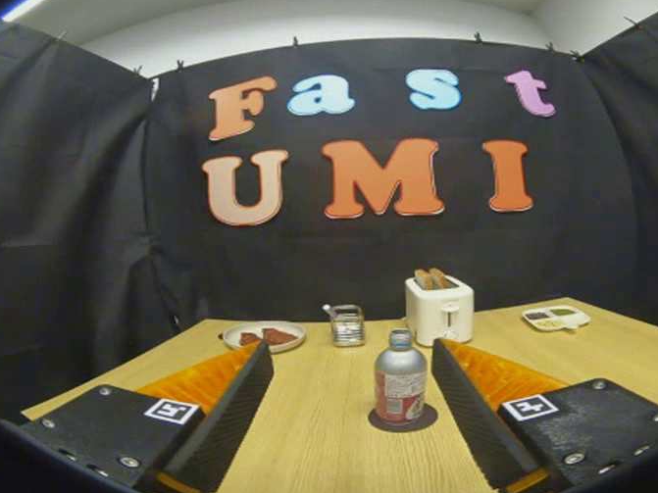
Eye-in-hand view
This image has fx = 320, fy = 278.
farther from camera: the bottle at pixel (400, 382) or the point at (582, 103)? point at (582, 103)
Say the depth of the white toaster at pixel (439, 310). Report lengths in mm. 581
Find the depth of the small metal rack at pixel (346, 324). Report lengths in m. 0.681
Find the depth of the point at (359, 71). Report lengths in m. 0.836
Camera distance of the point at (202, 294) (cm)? 100.1
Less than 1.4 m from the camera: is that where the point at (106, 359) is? yep
